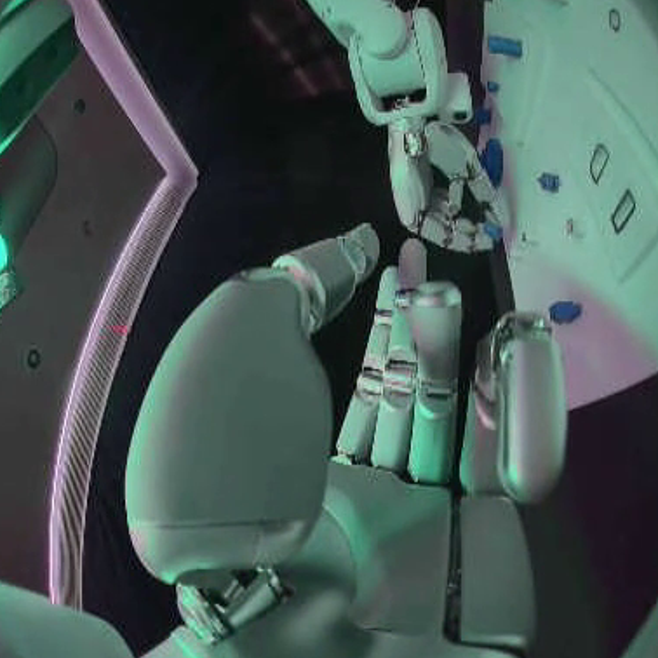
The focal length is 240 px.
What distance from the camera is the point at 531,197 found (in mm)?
179

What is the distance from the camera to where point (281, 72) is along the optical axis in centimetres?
105.4

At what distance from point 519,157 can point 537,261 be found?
100 mm

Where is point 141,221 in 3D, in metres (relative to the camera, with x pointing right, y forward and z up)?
(-1.195, 1.169, 0.543)

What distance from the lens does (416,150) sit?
0.196 meters

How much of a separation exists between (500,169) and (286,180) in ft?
3.461

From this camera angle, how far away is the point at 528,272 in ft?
0.666

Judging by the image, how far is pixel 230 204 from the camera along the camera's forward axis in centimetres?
118.8

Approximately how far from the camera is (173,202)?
1.327 metres

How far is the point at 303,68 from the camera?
102.0cm

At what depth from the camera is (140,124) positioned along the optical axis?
863mm

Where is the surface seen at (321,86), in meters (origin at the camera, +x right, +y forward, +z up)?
(-0.043, 1.082, 1.113)

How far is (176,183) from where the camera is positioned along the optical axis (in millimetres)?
1346

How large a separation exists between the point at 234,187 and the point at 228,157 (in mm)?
339

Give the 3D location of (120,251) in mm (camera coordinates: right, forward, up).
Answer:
(-1314, 1117, 386)

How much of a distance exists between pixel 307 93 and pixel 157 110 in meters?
0.870

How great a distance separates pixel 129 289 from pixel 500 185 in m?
1.701

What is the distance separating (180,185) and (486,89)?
181.3 cm
